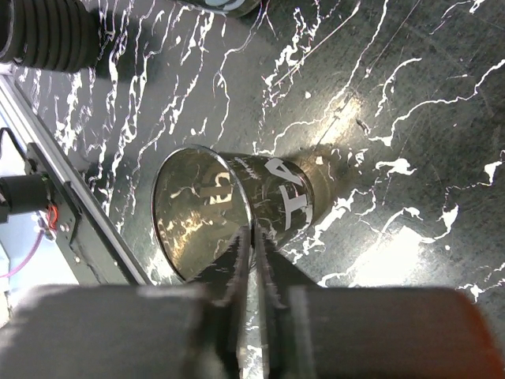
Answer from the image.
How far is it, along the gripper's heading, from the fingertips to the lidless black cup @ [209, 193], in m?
0.055 m
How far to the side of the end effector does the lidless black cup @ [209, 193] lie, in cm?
3.0 cm left
